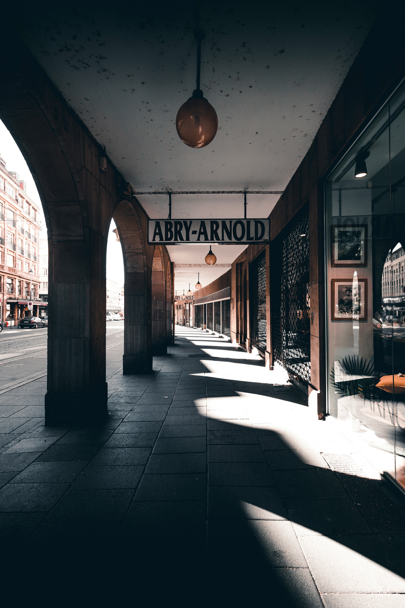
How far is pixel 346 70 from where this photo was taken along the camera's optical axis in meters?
2.92

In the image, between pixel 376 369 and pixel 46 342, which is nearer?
pixel 376 369

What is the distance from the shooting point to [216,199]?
6373mm

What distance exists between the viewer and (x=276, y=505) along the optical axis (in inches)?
88.8

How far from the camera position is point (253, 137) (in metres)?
4.03

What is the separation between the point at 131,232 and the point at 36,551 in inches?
231

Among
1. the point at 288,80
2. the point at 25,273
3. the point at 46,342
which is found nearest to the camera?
the point at 288,80

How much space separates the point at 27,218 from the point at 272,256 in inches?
1667

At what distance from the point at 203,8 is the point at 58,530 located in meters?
4.10

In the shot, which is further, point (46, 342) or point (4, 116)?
point (46, 342)

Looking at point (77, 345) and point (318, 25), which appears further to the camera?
point (77, 345)

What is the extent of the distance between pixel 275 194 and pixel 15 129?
4714 mm

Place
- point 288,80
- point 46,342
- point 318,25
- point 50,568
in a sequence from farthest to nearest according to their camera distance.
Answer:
point 46,342
point 288,80
point 318,25
point 50,568

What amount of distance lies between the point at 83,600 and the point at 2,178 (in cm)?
4141

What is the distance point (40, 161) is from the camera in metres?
3.54

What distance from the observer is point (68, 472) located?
107 inches

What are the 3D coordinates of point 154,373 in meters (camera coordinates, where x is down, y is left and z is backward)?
(1.76, 1.22, -7.31)

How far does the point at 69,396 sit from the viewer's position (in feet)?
13.0

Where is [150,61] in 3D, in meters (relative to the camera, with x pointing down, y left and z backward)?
(-2.37, 0.51, -2.81)

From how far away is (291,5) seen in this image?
231 centimetres

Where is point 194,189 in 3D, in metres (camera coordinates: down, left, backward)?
(-2.33, 0.15, -5.85)

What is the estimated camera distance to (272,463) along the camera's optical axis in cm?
287

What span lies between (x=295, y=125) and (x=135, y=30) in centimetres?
223
